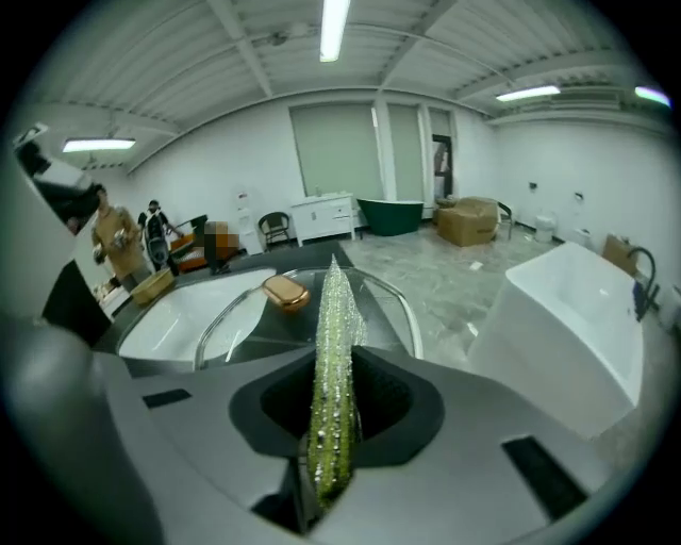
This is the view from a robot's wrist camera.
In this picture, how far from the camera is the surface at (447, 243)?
224.8 cm
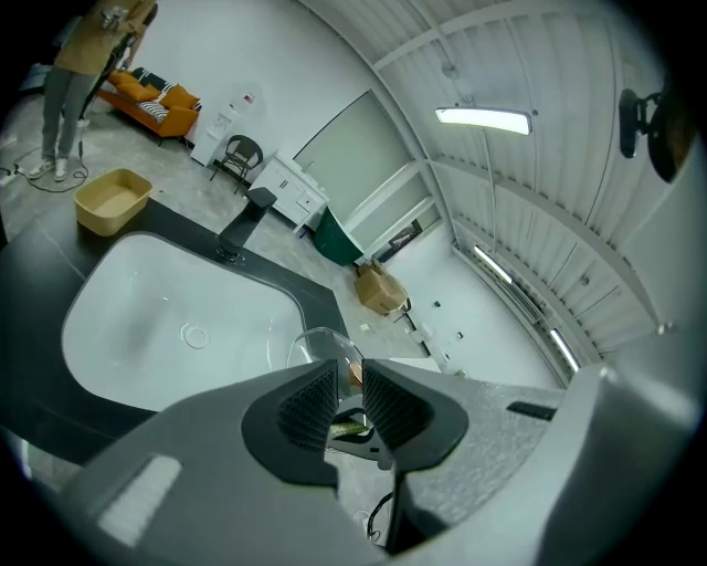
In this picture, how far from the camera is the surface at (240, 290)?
35.9 cm
